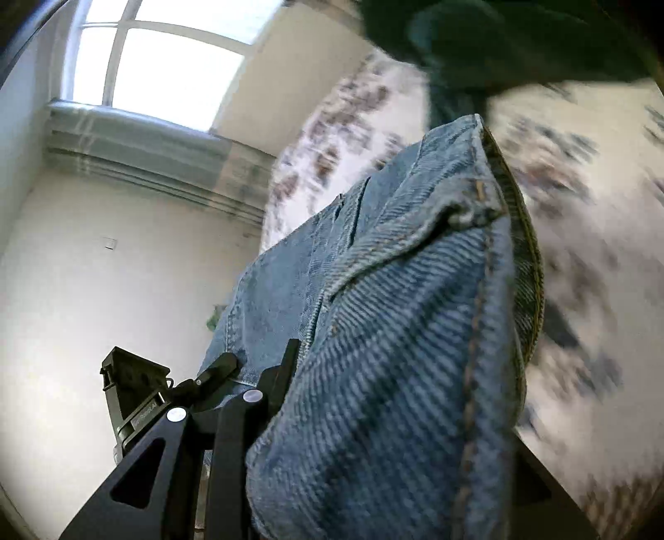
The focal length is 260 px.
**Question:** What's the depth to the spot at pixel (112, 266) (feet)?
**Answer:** 5.3 feet.

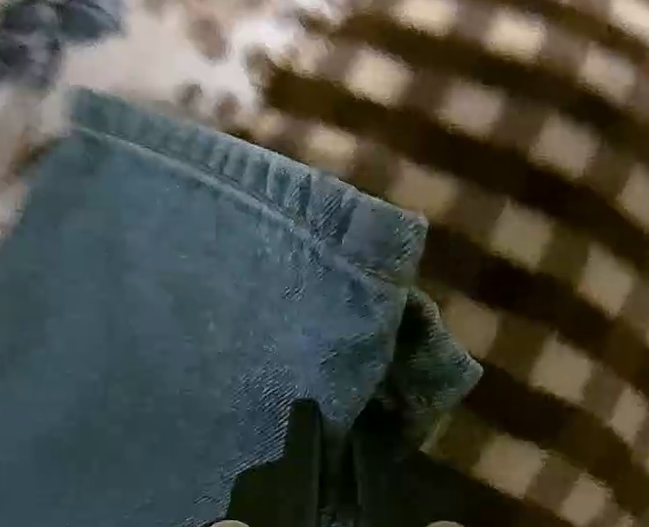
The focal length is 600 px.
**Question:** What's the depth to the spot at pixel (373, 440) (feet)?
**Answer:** 0.4 feet.

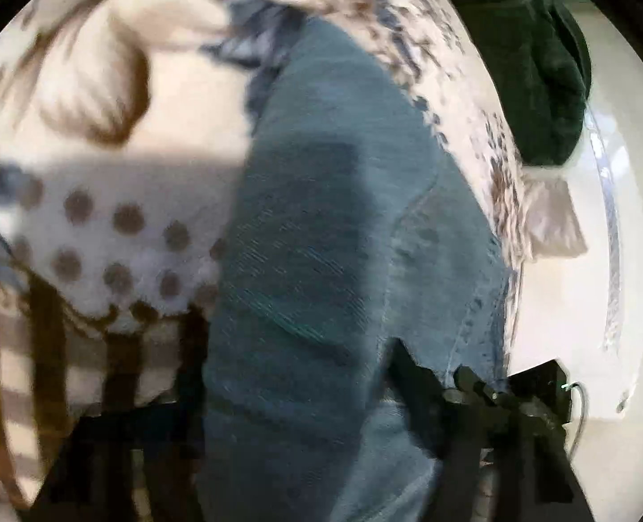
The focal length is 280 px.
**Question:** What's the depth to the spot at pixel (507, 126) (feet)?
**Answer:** 1.7 feet.

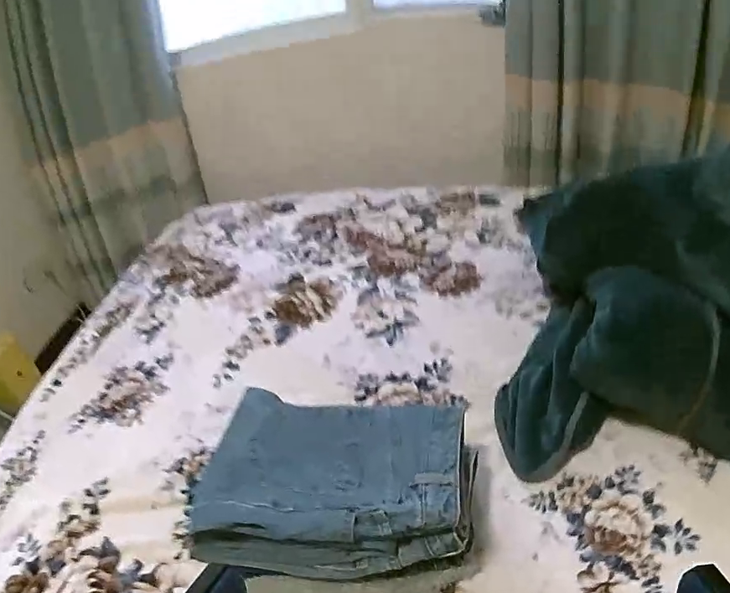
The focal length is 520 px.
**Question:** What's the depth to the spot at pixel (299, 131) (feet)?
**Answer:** 5.2 feet.

